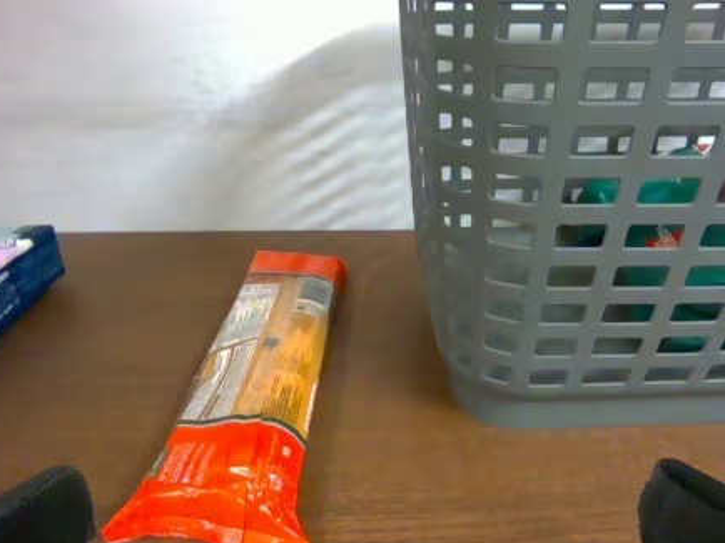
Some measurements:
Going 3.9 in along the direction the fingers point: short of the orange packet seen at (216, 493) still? Yes.
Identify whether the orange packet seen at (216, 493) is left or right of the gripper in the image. left
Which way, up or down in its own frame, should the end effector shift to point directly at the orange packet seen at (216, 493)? Down.
